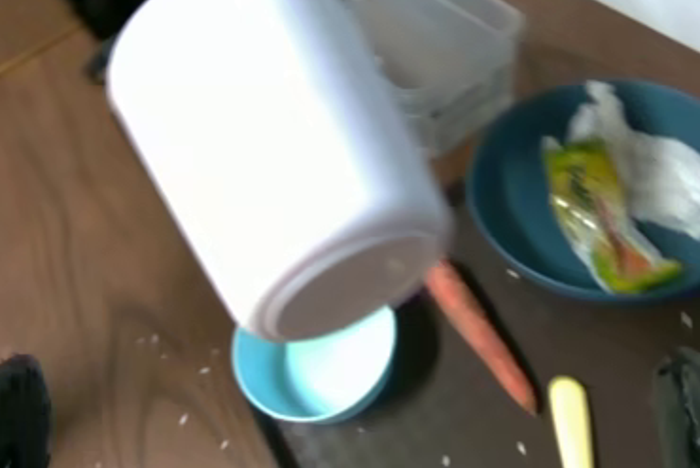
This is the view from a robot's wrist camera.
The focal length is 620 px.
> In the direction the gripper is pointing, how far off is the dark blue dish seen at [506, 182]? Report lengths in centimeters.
38.9 cm from the fingertips.
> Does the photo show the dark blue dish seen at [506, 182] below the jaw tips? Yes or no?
No.
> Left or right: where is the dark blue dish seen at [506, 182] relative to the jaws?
It's right for the dark blue dish seen at [506, 182].
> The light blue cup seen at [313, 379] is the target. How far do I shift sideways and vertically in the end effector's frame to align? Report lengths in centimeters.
The sideways and vertical offset from the gripper's axis to the light blue cup seen at [313, 379] is 2.1 cm to the left and 26.0 cm down.
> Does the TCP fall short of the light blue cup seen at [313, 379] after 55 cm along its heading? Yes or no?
no
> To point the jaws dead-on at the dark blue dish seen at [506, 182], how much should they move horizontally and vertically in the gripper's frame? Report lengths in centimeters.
Aligning the claw with the dark blue dish seen at [506, 182] in the gripper's frame takes 13.5 cm to the right and 14.0 cm down.
